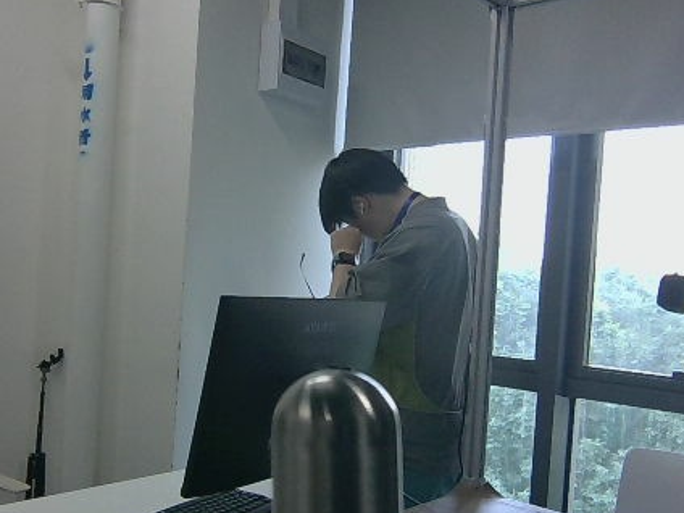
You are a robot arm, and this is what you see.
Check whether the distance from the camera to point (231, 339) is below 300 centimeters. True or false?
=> True.
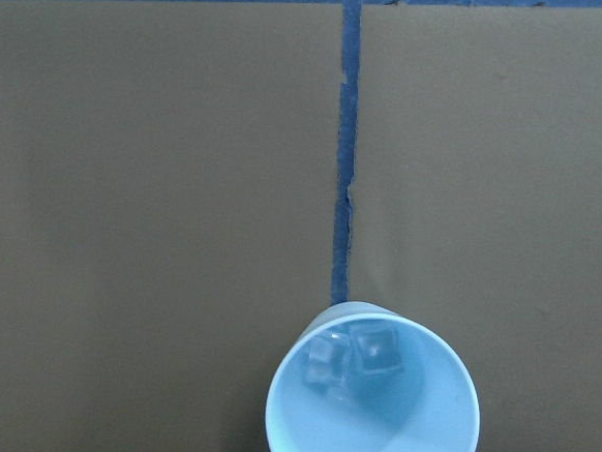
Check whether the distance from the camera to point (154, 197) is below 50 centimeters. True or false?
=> True.
